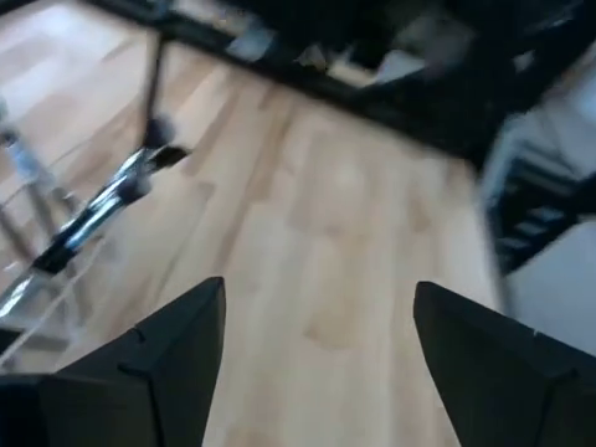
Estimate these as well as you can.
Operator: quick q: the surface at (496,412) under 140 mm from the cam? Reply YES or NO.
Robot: YES
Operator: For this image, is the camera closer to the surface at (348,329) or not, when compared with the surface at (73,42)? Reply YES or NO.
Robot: YES
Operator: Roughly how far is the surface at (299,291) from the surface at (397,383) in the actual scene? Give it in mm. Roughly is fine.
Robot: 124 mm
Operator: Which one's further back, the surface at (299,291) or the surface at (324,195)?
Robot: the surface at (324,195)
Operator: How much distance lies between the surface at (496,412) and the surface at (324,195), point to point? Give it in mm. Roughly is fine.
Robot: 447 mm
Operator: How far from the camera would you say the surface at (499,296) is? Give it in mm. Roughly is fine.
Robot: 504 mm
